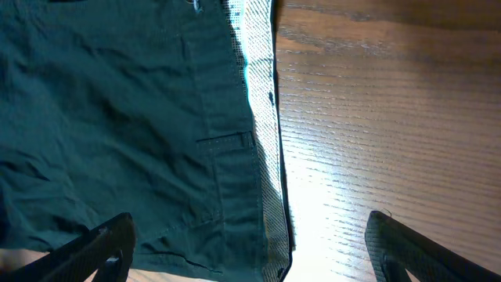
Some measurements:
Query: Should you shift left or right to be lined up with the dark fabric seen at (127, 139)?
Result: left
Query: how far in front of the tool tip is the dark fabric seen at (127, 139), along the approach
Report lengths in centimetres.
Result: 13.6
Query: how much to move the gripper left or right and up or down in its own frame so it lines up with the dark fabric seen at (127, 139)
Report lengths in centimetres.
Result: left by 11.0 and down by 2.4
